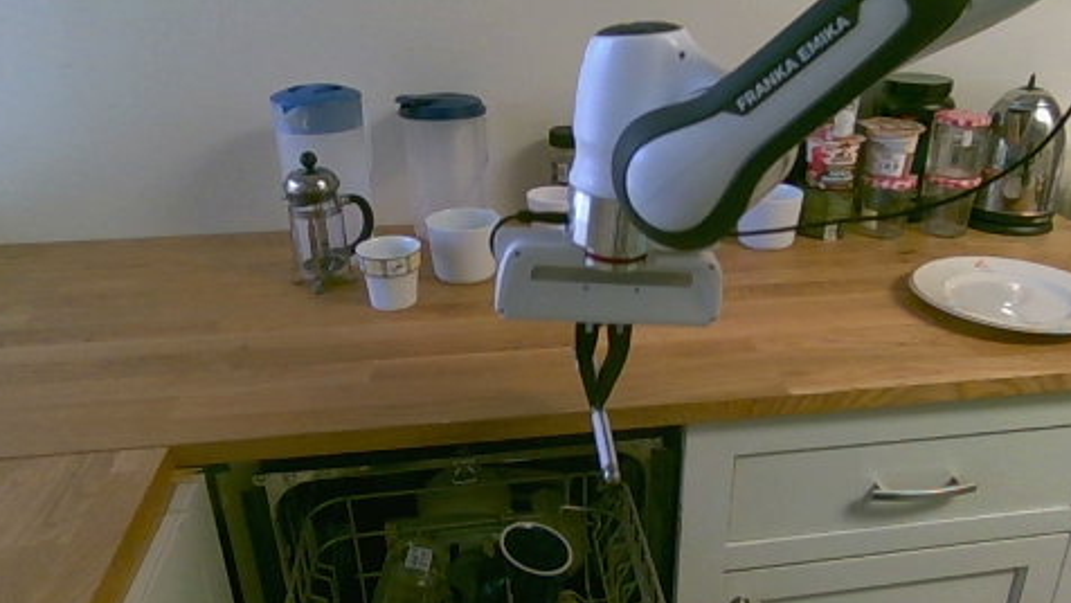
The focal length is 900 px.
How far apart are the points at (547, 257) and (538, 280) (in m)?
0.023
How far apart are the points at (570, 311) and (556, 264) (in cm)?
4.6
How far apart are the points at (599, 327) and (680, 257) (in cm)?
10.1
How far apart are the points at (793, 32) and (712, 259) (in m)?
0.253
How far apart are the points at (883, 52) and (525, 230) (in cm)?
33.6
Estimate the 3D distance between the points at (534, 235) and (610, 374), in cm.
15.4
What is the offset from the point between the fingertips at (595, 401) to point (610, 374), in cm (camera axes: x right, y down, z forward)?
1.4, -2.7, -2.6
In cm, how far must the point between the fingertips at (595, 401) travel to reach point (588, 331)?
8.3
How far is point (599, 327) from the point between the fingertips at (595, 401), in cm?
8.7
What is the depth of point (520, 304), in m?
0.786
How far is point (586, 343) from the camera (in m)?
0.817
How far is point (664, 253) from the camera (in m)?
0.754
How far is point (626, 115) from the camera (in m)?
0.688
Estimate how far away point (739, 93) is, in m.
0.568
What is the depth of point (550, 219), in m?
0.765
